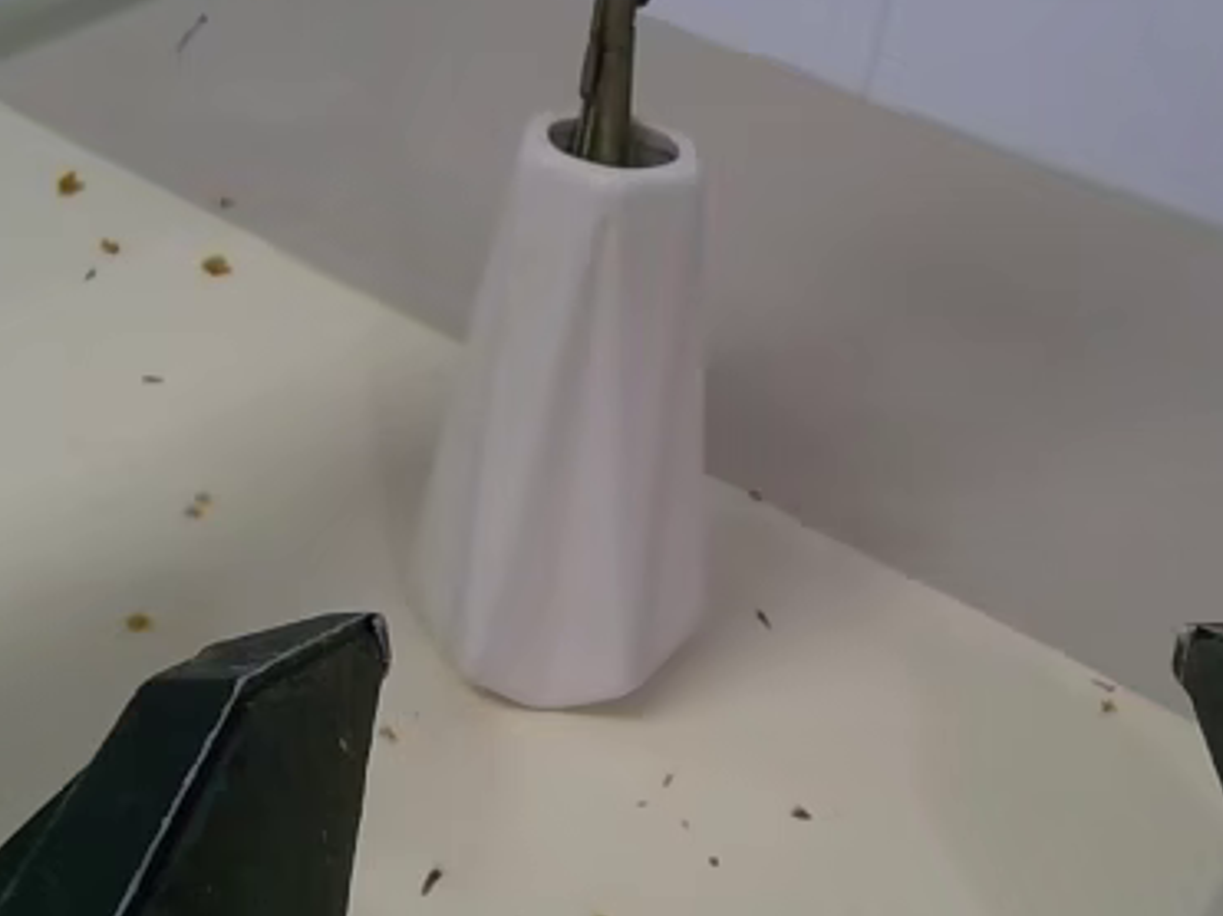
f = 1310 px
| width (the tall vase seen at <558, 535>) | 6.2 centimeters |
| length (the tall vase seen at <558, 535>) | 14.9 centimeters |
